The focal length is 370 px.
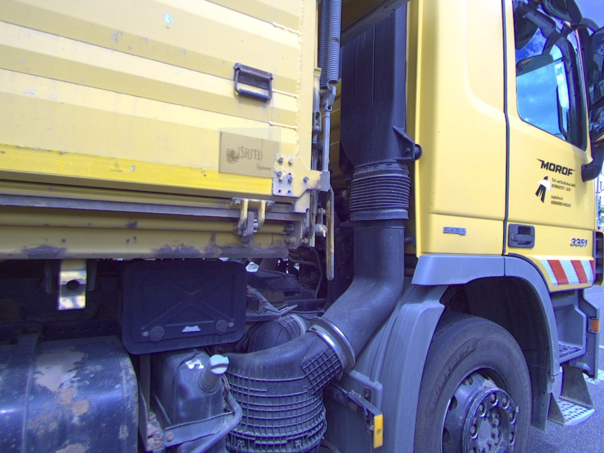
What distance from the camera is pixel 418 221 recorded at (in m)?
1.71

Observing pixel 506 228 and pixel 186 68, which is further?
pixel 506 228

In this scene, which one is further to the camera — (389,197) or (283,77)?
(389,197)

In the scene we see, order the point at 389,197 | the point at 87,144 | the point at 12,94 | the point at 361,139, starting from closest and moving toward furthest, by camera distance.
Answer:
the point at 12,94 → the point at 87,144 → the point at 389,197 → the point at 361,139

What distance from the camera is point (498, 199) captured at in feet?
6.41

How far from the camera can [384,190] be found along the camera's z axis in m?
1.62

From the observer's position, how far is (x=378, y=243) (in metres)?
1.63

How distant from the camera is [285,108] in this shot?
4.08 ft

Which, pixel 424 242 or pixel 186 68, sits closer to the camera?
pixel 186 68

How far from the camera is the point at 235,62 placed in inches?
42.2

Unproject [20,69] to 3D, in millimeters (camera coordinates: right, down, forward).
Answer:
(-826, -441, 1062)

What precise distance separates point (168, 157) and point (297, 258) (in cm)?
174

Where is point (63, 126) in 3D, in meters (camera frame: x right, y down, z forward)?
(-0.76, -0.30, 1.15)

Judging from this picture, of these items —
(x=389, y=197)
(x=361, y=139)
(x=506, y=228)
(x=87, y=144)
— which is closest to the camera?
(x=87, y=144)

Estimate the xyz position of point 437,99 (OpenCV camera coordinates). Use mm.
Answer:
(572, -515, 1598)

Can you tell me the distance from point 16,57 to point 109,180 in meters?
0.41

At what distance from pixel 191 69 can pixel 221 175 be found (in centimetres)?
46

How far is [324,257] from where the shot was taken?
7.38 ft

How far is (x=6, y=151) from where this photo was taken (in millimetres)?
1038

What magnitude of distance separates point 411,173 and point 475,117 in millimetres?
512

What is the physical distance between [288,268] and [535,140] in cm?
187

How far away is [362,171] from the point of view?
179 cm

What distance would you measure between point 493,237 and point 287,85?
1308mm
